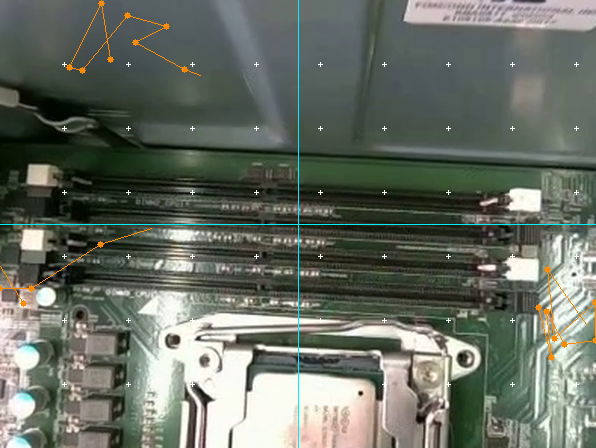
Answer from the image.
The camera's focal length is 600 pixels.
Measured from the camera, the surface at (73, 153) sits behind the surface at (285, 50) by 9.1 centimeters.
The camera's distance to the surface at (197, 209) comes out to 19.8 centimeters.
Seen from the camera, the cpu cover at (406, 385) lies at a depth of 18.3 centimeters.
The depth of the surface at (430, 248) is 19.1 centimeters.
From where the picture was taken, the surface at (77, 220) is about 19.6 centimeters away.
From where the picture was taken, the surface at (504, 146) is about 17.7 centimeters away.
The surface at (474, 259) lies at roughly 18.8 centimeters from the camera.
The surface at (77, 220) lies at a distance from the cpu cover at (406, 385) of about 11.7 centimeters.
